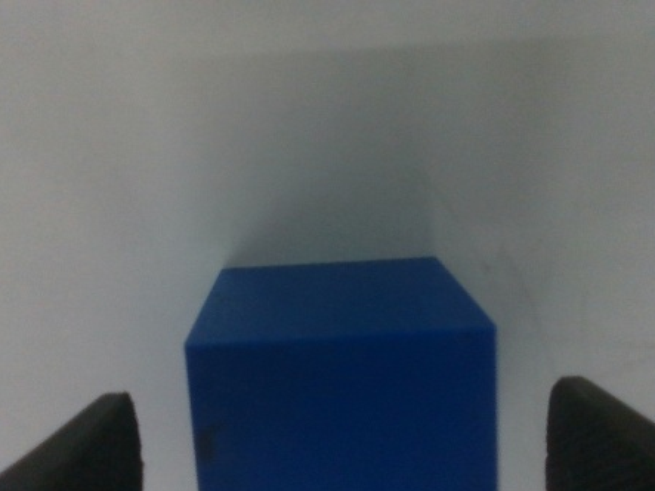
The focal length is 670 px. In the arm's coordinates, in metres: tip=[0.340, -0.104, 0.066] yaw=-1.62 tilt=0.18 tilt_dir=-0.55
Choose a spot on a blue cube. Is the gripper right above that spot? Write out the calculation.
Blue cube: at (343, 340)
Spot straight below the gripper: (350, 441)
Offset right in the image ~ -0.002 m
Offset up in the image ~ 0.022 m
Image right, in the arm's axes = (cos(yaw), sin(yaw)) = (cos(-1.62), sin(-1.62)) = (-0.049, -0.999)
Image up, in the arm's axes = (-sin(yaw), cos(yaw)) = (0.999, -0.049)
Move = offset right * image right + offset up * image up = -0.002 * (-0.049, -0.999) + 0.022 * (0.999, -0.049) = (0.022, 0.001) m
Goal = tip + move = (0.340, -0.104) + (0.022, 0.001) = (0.362, -0.103) m
Length of the move = sqrt(0.022**2 + 0.001**2) = 0.022 m
Lined up (within 0.02 m)? 0.022 >= 0.02, so no
